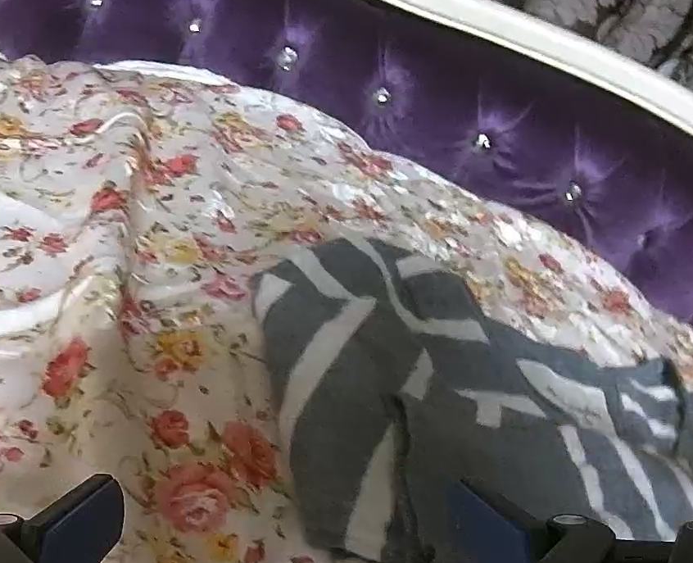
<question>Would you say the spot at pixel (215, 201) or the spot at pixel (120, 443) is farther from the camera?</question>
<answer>The spot at pixel (215, 201)</answer>
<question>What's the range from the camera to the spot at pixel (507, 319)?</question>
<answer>37.1 cm</answer>
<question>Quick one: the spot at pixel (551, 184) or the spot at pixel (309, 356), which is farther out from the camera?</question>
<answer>The spot at pixel (551, 184)</answer>
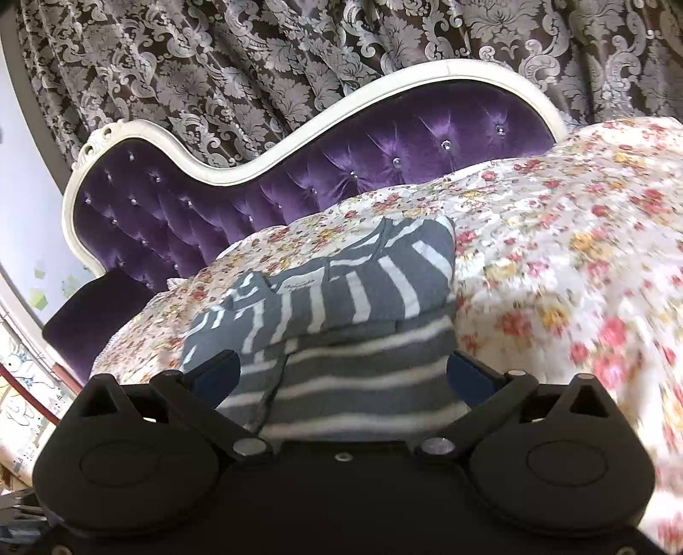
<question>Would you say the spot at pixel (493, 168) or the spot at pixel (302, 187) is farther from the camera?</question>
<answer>The spot at pixel (302, 187)</answer>
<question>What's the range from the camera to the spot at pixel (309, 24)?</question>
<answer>40.1 cm</answer>
